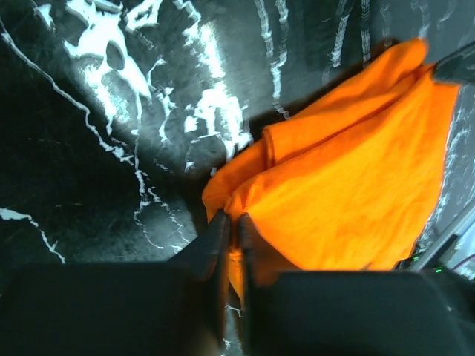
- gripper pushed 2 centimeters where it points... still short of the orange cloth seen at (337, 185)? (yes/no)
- Yes.
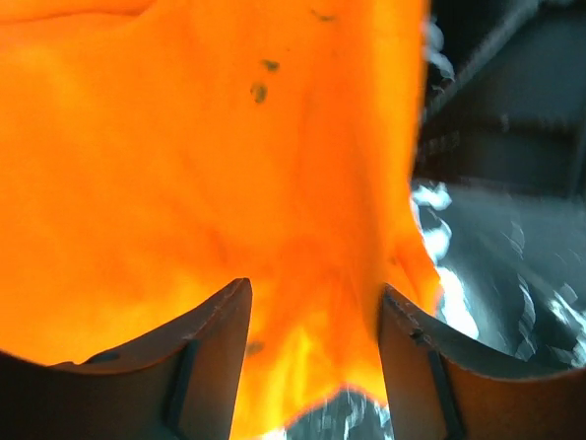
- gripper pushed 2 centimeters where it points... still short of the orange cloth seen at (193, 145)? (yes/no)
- Yes.
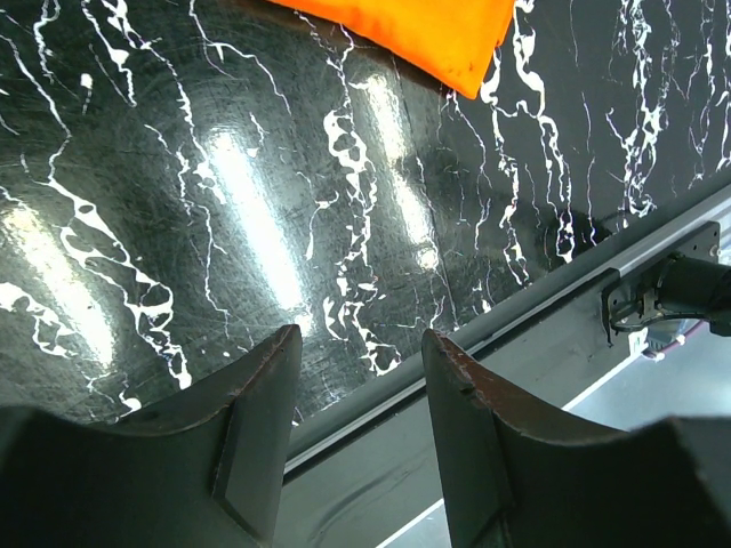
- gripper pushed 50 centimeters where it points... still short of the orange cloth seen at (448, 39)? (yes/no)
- No.
